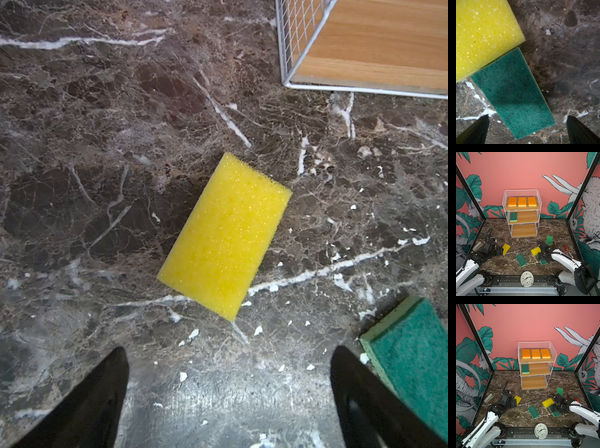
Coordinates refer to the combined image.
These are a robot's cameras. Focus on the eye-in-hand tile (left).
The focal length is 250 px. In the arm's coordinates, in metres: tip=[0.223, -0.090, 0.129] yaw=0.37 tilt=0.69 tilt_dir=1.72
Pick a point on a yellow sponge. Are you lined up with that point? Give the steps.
Yellow sponge: at (225, 236)
Where the gripper would land if lowered straight down: (198, 312)
Error right in the image ≈ 0.019 m
Error up in the image ≈ 0.057 m
Image right, in the arm's axes = (cos(yaw), sin(yaw)) = (cos(0.37), sin(0.37)) = (0.932, 0.362)
Image up, in the arm's axes = (-sin(yaw), cos(yaw)) = (-0.362, 0.932)
Move = error right × image right + error up × image up = 0.019 × (0.932, 0.362) + 0.057 × (-0.362, 0.932) = (-0.003, 0.060) m
Goal = tip + move = (0.223, -0.090) + (-0.003, 0.060) = (0.220, -0.030) m
Distance to move = √((-0.003)² + 0.060²) = 0.060 m
Lined up (within 0.02 m)? 0.060 ≥ 0.02, so no
